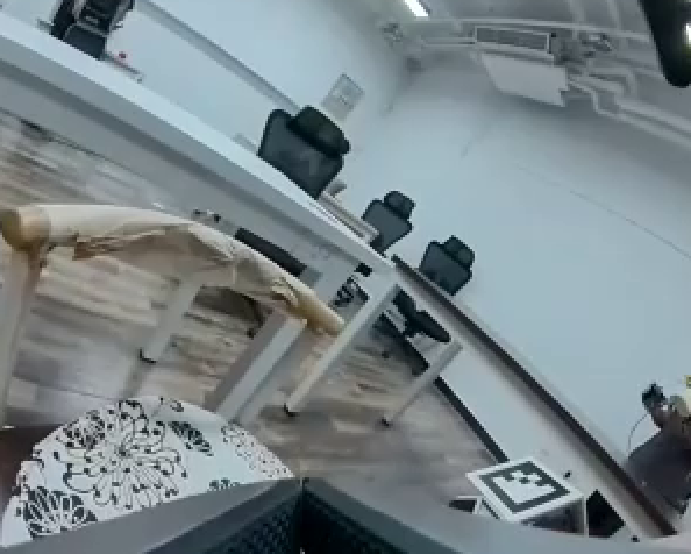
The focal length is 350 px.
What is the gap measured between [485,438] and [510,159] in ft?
8.79

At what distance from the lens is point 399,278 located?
4.046 feet

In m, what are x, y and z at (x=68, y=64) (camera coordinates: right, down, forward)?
(-0.302, -0.251, 0.297)

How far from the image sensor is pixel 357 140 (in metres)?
5.15

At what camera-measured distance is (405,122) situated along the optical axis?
185.02 inches

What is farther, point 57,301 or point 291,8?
point 291,8

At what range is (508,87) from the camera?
11.257 feet

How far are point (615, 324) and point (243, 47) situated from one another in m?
4.73

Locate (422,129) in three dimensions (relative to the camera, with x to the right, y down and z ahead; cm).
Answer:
(101.3, -191.5, 444.6)

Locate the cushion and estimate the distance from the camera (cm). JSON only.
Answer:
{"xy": [126, 462], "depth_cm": 32.1}

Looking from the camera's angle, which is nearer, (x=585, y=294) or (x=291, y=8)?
(x=585, y=294)

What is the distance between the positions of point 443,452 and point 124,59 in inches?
168.90

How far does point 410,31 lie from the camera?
13.651 ft

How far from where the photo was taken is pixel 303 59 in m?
4.21

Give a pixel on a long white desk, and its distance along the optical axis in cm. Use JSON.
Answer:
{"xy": [12, 54], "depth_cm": 22.5}

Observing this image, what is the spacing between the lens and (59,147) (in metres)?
2.02

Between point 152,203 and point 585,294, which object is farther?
point 585,294

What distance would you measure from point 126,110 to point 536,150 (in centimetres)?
383.1

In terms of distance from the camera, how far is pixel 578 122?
3091 millimetres
